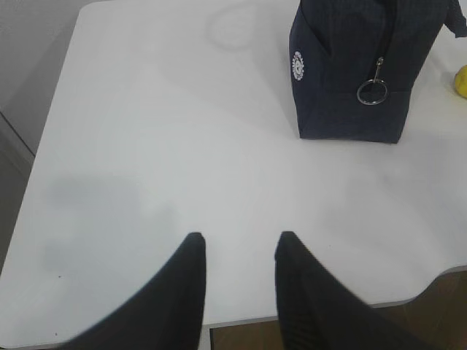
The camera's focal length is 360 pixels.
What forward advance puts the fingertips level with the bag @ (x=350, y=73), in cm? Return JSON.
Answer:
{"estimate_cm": 28}
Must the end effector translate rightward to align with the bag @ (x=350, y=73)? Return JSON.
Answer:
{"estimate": true}
